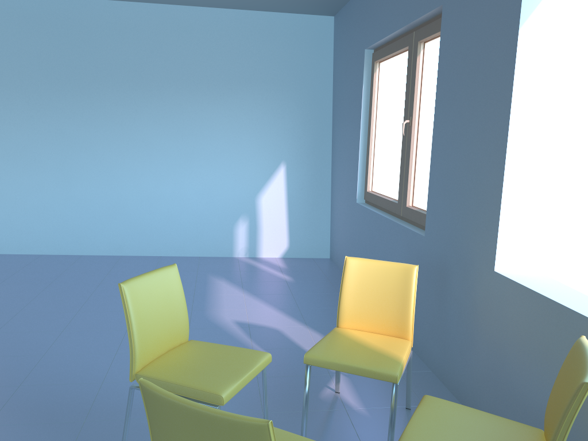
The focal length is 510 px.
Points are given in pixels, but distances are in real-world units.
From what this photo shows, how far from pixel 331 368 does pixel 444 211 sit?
1.11 meters

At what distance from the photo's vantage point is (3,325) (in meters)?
3.24

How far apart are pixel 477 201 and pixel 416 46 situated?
135 centimetres

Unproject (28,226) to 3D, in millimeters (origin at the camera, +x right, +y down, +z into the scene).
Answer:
(-2626, 60, 5036)

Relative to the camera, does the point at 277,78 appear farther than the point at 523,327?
Yes

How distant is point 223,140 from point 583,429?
13.6 feet

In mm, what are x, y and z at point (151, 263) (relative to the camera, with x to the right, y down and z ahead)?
(-1375, 412, 4907)

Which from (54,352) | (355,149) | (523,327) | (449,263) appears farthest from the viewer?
(355,149)

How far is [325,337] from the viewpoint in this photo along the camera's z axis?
2261 mm

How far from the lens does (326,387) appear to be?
102 inches

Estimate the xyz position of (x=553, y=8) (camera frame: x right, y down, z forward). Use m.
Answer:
(1.04, -0.85, 2.04)

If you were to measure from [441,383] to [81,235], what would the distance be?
3845 millimetres

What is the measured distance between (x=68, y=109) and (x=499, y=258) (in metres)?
4.30

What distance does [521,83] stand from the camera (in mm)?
2068

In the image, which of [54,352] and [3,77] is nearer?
[54,352]

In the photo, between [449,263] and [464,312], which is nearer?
[464,312]

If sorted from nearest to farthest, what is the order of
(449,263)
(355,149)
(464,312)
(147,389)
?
(147,389) < (464,312) < (449,263) < (355,149)

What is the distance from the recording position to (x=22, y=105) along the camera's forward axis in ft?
16.0

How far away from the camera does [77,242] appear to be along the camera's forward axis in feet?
16.7

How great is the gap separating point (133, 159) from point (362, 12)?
2.56 metres

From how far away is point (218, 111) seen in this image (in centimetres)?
515

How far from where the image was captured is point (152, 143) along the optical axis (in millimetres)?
5065

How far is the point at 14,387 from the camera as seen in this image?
8.12ft
